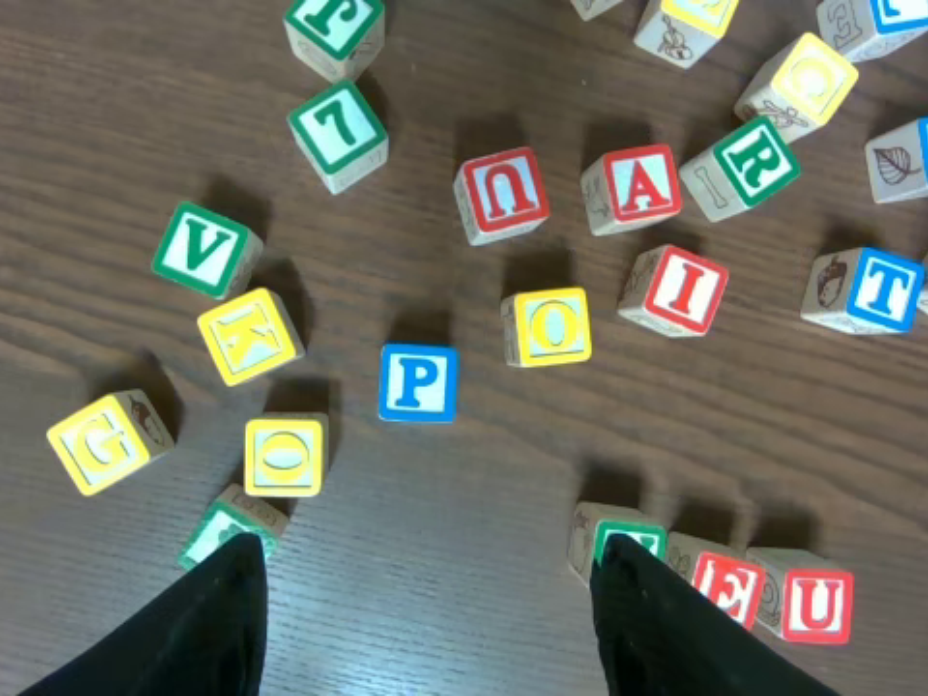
If you slide a sheet of paper up over the printed photo from its bottom edge, which of the yellow-topped end cube located at (287, 437) or the green cube located at (209, 252) gets hidden first?
the yellow-topped end cube

To set a sponge in the same half of the image as the green cube located at (209, 252), should the robot put it in the right or left half?
left

A person stands in front of the camera, facing it. Which of their hands, left or right, is farther from the green cube located at (209, 252)?
left

If the arm must stay on the far side of the yellow cube located at (109, 437) from the yellow-topped end cube located at (287, 437), which side of the yellow cube located at (109, 437) should it be on, left or right?
left

Which of the green cube located at (209, 252) or the yellow cube located at (109, 437) would a wiper moving upward from the image's bottom border reach sooner?
the yellow cube

